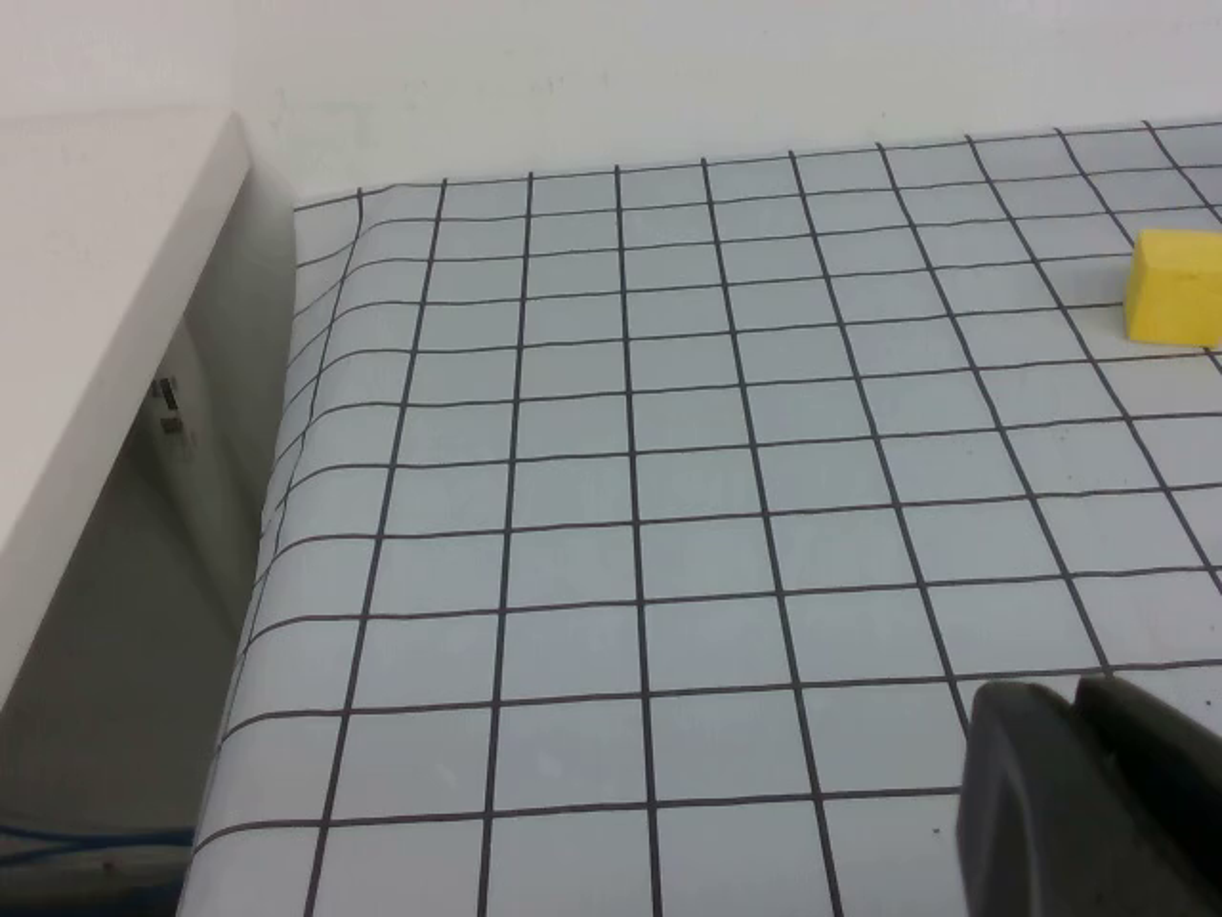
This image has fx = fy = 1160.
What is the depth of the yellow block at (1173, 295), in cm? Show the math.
Actual size ≈ 5.1 cm
Endpoints: (1173, 232), (1173, 342)
Apparent size = 342 - 232 = 110 px
Distance = focal length * actual size / apparent size = 1160 * 5.1 / 110 = 53.8 cm
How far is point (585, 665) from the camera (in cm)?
40.7
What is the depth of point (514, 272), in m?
0.620
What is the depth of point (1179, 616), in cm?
41.4
